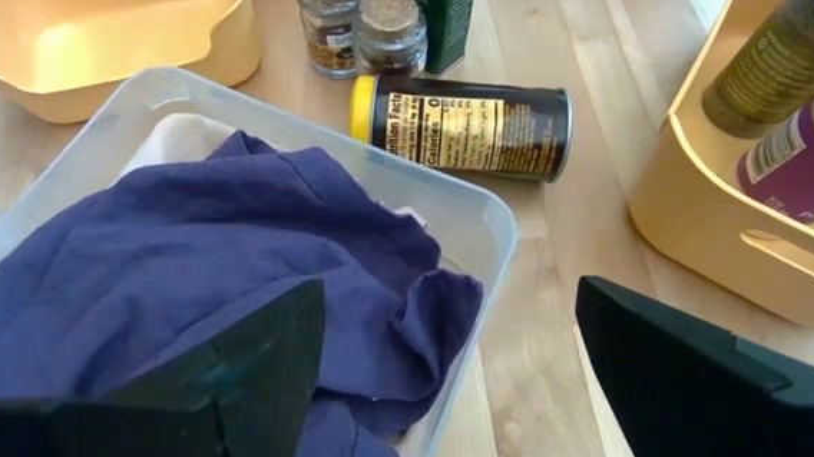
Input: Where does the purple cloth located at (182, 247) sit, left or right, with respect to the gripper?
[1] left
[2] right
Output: [1] left
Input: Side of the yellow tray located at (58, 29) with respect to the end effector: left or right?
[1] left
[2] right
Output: [1] left
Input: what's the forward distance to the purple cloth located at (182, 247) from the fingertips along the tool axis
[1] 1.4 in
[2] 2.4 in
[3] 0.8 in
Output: [2] 2.4 in
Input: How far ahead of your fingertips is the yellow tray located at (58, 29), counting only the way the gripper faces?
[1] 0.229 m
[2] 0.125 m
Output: [1] 0.229 m
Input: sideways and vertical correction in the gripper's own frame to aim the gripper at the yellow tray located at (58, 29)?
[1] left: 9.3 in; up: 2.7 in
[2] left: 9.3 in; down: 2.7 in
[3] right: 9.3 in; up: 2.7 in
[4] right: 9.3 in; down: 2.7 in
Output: [1] left: 9.3 in; up: 2.7 in
